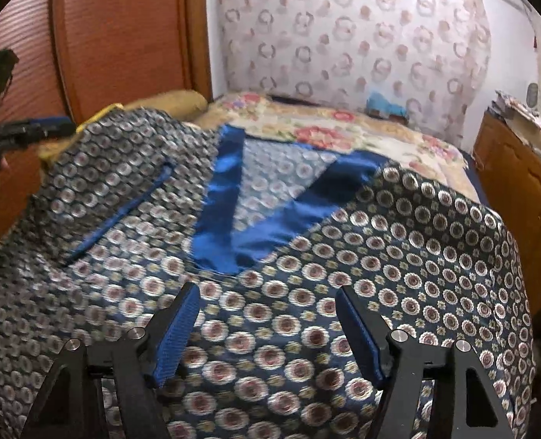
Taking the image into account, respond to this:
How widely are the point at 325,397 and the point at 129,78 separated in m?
1.155

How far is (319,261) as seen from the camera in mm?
218

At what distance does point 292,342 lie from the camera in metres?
0.166

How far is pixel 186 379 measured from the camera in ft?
0.448

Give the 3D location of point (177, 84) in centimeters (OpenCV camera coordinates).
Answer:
(-48.4, -70.9, 102.9)

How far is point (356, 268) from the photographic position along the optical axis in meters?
0.212

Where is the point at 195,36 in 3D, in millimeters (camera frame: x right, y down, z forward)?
(-404, -1003, 967)

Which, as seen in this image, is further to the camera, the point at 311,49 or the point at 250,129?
the point at 311,49

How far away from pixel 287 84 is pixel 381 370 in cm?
209.6

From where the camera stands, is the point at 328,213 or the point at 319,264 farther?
the point at 328,213

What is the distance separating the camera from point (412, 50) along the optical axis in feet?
3.901

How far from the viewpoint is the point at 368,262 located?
8.51 inches

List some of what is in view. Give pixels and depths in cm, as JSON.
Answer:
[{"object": "wooden wardrobe", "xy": [119, 46], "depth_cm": 62.1}]

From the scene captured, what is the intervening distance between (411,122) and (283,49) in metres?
1.182

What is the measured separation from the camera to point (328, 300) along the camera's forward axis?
0.192 m

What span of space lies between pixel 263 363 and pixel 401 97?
1.972m

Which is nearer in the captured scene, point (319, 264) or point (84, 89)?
point (319, 264)

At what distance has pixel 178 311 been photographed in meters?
0.084
